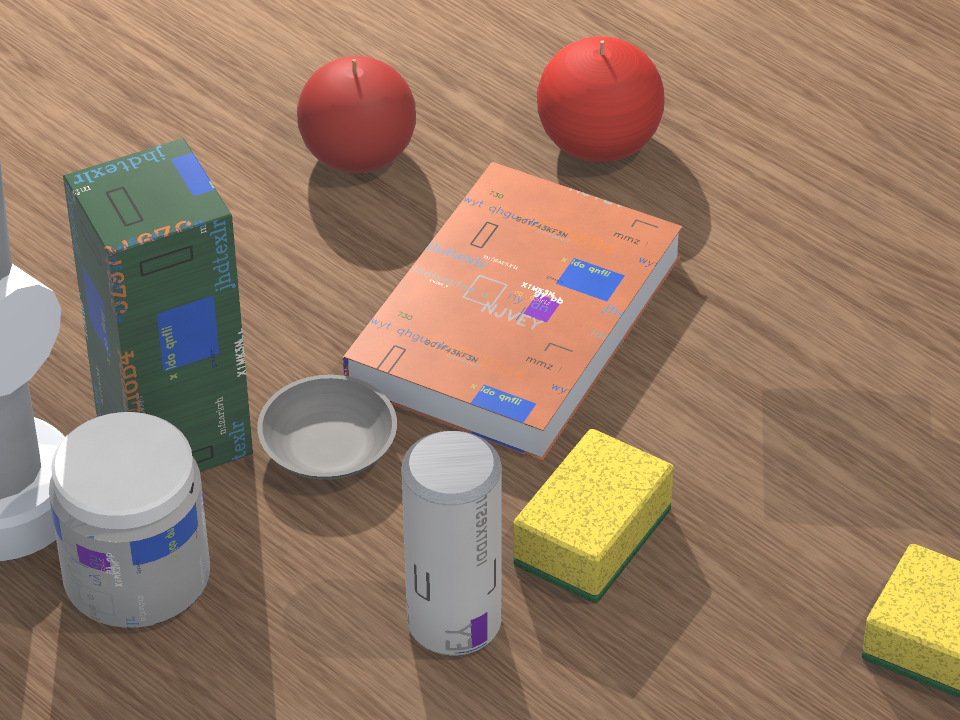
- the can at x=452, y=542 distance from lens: 5 ft
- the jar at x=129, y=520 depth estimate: 5 ft
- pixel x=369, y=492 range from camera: 6 ft
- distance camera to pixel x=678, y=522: 6 ft
